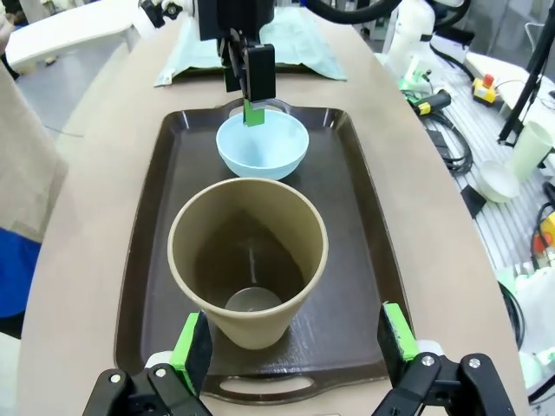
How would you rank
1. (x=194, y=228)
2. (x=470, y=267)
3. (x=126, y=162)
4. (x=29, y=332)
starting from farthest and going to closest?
(x=126, y=162) → (x=470, y=267) → (x=29, y=332) → (x=194, y=228)

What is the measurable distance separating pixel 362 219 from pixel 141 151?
33.1 centimetres

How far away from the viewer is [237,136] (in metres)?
0.385

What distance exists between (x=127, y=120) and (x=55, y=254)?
0.265 meters

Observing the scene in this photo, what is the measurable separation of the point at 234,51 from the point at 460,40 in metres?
2.394

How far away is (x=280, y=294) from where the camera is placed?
11.78 inches

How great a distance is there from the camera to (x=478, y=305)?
313mm

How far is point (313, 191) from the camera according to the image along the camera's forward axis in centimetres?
40.1

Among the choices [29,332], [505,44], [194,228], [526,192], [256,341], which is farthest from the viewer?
[505,44]

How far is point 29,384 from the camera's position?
0.230m

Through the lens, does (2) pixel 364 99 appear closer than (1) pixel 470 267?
No

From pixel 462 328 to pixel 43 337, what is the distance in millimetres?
476

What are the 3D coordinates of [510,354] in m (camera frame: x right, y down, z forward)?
(0.279, 0.168, 0.273)

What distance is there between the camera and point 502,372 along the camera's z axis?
26.1 centimetres

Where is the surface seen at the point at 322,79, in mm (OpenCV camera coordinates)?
(90, -264, 575)

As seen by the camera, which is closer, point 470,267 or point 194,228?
point 194,228

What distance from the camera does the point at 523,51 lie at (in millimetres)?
2542

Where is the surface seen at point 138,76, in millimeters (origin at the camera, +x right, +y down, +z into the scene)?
(-290, -287, 573)

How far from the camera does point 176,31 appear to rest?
727mm

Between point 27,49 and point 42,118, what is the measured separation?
55.24 inches

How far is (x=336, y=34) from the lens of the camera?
73.6 cm

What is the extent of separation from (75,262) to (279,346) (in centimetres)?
26.1

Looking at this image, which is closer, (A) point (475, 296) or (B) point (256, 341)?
(B) point (256, 341)
